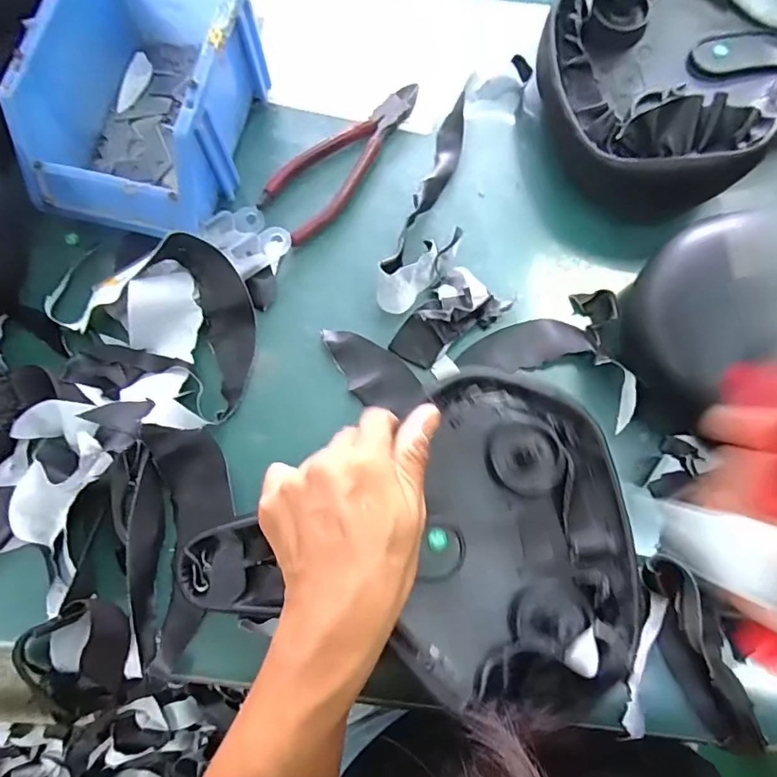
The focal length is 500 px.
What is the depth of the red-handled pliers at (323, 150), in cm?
36.8
